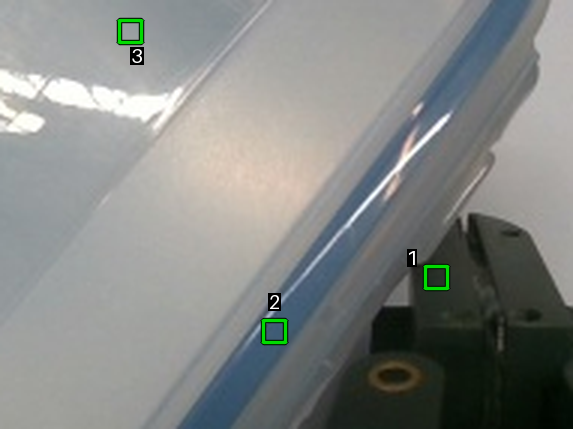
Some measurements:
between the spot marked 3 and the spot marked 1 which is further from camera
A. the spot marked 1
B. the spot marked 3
B. the spot marked 3
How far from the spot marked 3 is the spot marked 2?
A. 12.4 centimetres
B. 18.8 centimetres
A. 12.4 centimetres
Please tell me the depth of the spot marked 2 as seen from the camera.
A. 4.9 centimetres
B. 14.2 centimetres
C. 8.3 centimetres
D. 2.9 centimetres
C. 8.3 centimetres
